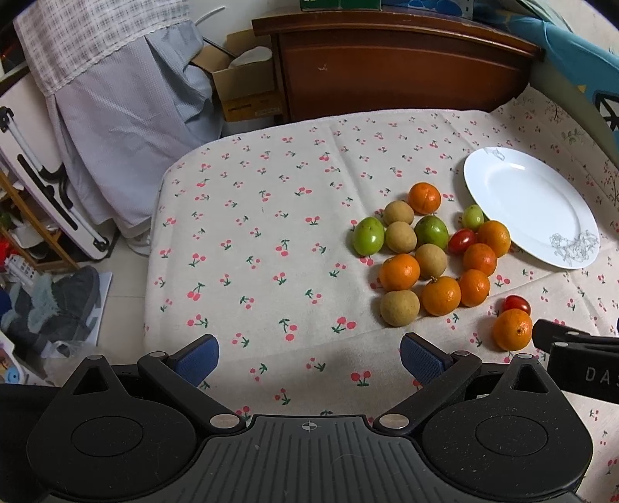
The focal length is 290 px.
the surface at x=339, y=333 vs the surface at x=477, y=126 nearer - The surface at x=339, y=333
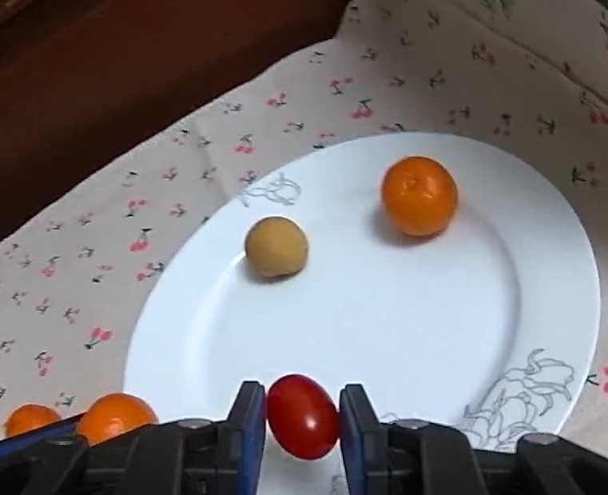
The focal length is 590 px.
the surface at x=333, y=154 vs the surface at x=566, y=330 nearer - The surface at x=566, y=330
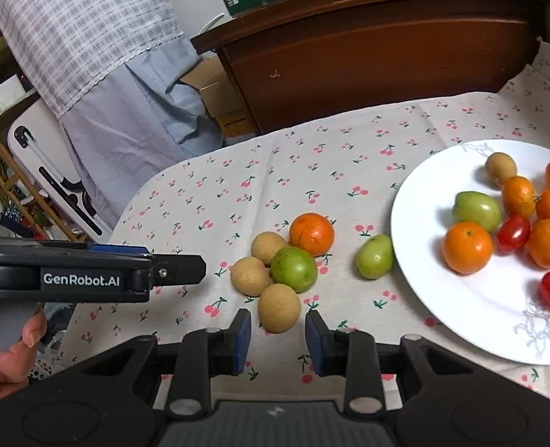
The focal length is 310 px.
the surface at x=527, y=135 vs the surface at x=292, y=394 nearer - The surface at x=292, y=394
